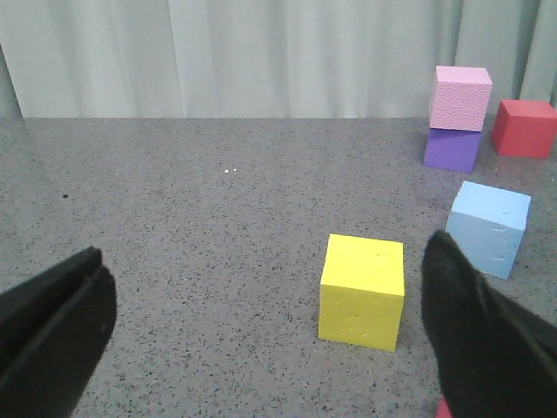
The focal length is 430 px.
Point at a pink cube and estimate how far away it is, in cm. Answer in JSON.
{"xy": [463, 87], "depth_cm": 49.9}
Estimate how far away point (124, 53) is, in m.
0.694
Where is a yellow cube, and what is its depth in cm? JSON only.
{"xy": [362, 279], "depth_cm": 31.5}
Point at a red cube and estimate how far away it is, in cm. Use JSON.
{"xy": [525, 130], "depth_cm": 56.5}
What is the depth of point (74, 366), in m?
0.079
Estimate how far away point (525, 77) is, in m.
0.664
